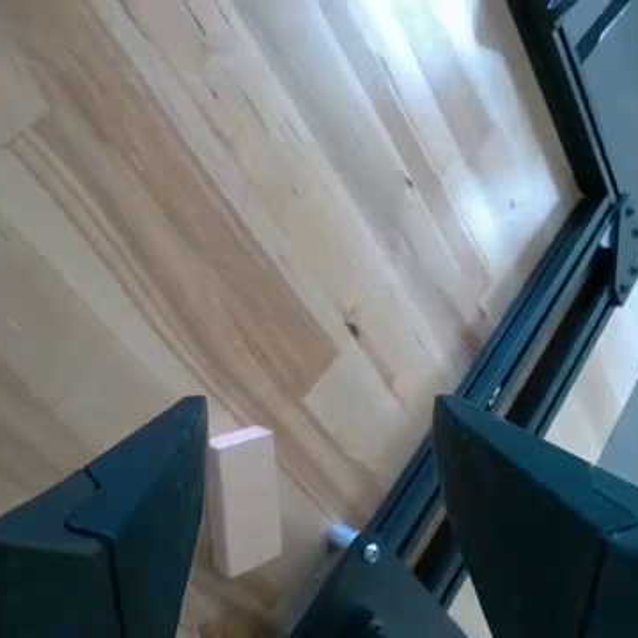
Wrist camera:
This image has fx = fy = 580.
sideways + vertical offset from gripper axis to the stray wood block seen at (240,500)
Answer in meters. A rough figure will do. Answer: Left 0.03 m, then down 0.11 m
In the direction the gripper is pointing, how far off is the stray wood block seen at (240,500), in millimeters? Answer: About 116 mm
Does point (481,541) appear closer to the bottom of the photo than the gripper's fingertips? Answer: Yes
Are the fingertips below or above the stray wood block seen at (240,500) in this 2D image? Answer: Above
